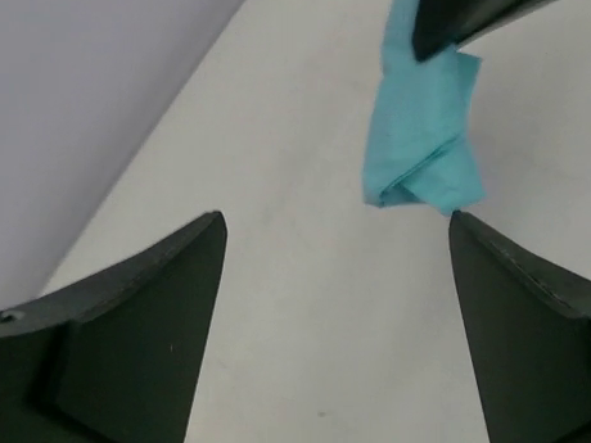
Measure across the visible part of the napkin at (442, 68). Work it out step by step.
Physical size ≈ 4.7 cm
Edge pixels: (382, 68), (478, 68)
Size in the image = 478 - 382 = 96 px
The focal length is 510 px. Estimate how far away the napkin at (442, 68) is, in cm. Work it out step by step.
Depth = focal length * physical size / size in the image = 510 * 4.7 / 96 = 25.0 cm
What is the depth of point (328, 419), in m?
0.453
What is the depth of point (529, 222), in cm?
45.1
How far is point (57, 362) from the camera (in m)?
0.064
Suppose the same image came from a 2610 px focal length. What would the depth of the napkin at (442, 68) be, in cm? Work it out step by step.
Depth = focal length * physical size / size in the image = 2610 * 4.7 / 96 = 127.8 cm
